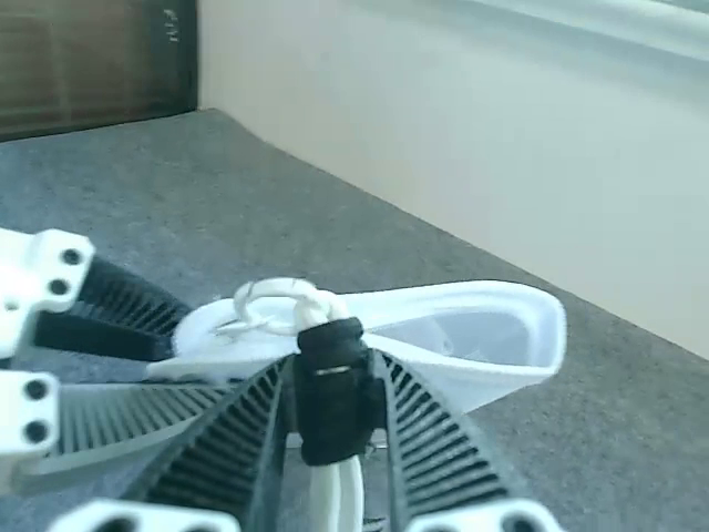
[request] The surface at (185, 486) from the surface at (90, 60), distance?
[reply] around 86.9 cm
[request] Work out how far the surface at (185, 486) is from the camera's viewpoint.
[reply] around 8.3 cm
[request] In this picture, how far from the camera is the surface at (373, 174)?
[reply] around 73.5 cm
[request] Compute the depth of the surface at (675, 421) in camera coordinates.
[reply] around 43.6 cm
